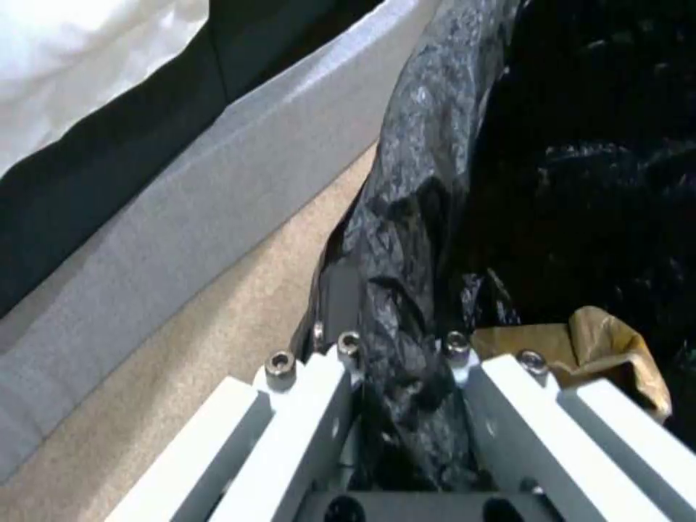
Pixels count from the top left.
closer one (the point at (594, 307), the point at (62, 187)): the point at (594, 307)
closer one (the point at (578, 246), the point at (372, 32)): the point at (578, 246)
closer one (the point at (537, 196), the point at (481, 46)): the point at (481, 46)
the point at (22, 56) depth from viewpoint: 0.24m
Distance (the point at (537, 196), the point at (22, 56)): 0.35m
